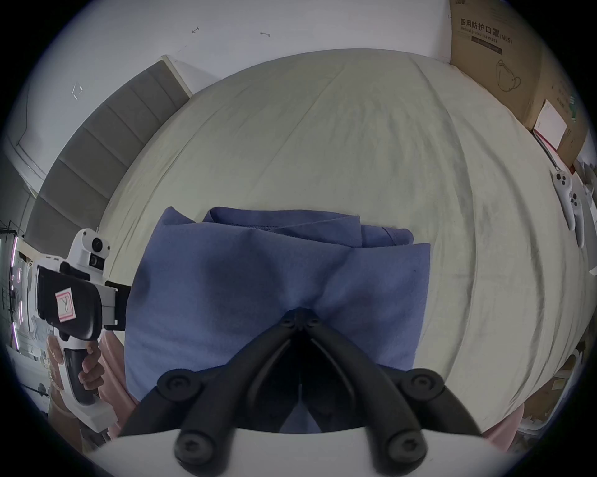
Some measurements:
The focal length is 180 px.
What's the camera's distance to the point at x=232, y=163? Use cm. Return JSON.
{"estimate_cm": 21.6}
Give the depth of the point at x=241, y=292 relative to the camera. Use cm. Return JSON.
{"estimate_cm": 12.4}
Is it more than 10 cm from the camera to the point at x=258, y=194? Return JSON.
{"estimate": true}
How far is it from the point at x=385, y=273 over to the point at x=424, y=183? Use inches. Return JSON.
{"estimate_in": 4.1}
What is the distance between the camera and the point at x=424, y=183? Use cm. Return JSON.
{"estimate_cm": 13.6}
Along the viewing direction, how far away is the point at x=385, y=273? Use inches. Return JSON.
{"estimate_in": 4.2}
